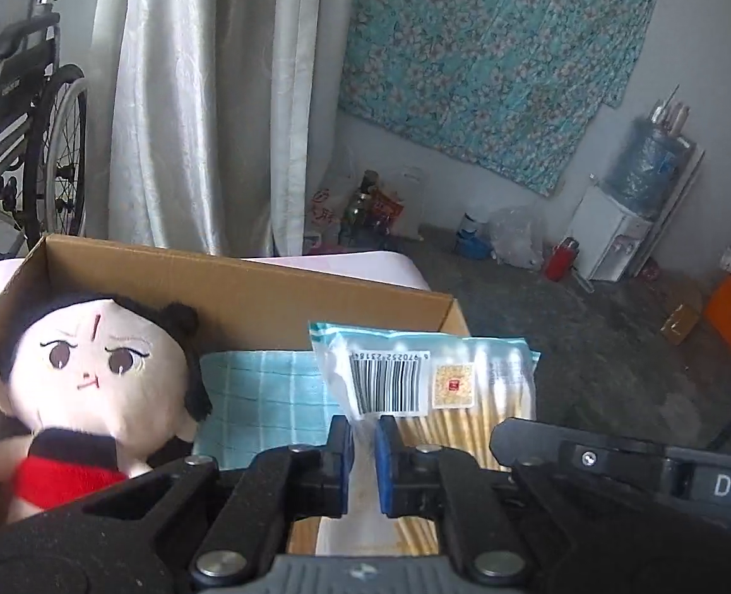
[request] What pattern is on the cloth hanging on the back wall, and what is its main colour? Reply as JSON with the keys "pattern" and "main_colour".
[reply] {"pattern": "floral", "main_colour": "teal"}
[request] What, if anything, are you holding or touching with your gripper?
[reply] A clear packet of thin sticks
[request] At what distance from the camera does the spot at pixel x=386, y=167 appear, in feet? A rough figure will do. Answer in JSON.
[reply] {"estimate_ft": 6}
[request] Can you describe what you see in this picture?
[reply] A gripper is at a clear packet of thin sticks over an open cardboard box that also holds a plush doll and a light blue cloth, in a room with a wheelchair, curtains and a water dispenser.
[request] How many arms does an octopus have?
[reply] Eight
